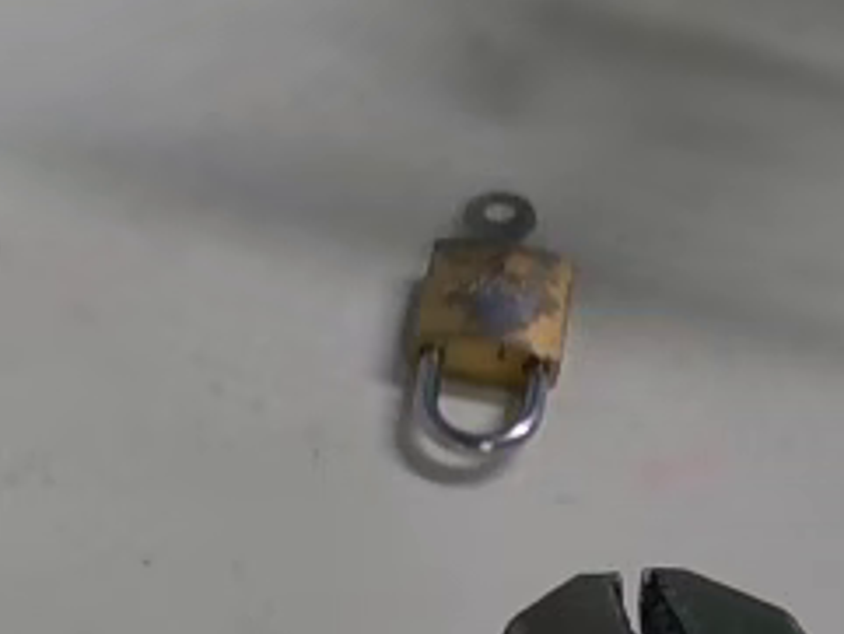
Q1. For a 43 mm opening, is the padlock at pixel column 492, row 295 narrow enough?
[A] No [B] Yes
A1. B

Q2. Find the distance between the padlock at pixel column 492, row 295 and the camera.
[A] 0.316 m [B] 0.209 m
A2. B

